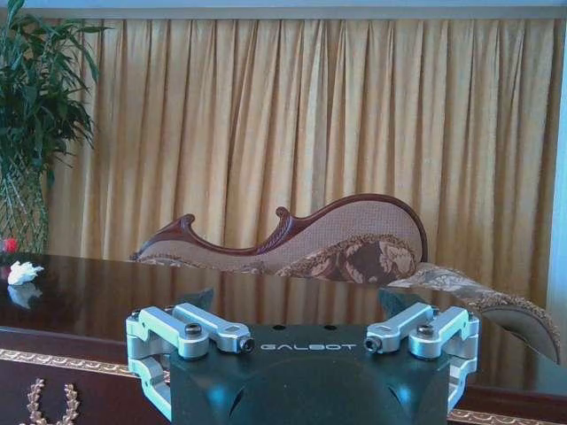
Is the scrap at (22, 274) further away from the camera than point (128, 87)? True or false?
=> False
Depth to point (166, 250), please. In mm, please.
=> 1979 millimeters
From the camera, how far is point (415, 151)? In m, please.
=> 2.45 meters
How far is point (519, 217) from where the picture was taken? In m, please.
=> 2.38 meters
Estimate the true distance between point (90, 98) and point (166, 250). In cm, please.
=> 155 centimeters
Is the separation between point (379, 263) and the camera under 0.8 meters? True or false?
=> False
